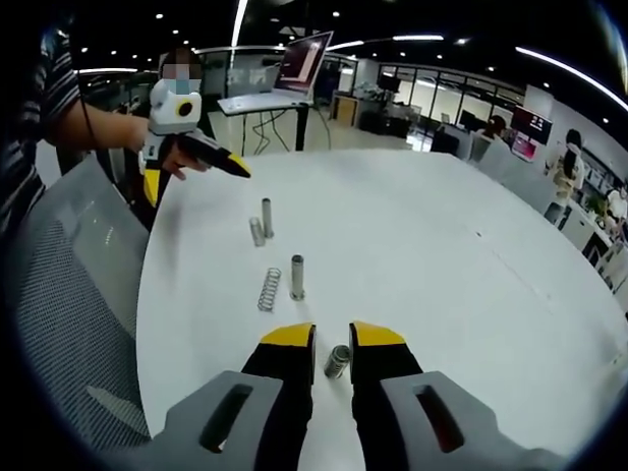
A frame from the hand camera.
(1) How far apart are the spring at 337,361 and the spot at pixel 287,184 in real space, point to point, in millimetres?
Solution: 373 mm
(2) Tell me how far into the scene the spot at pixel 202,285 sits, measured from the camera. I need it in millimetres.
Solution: 230 mm
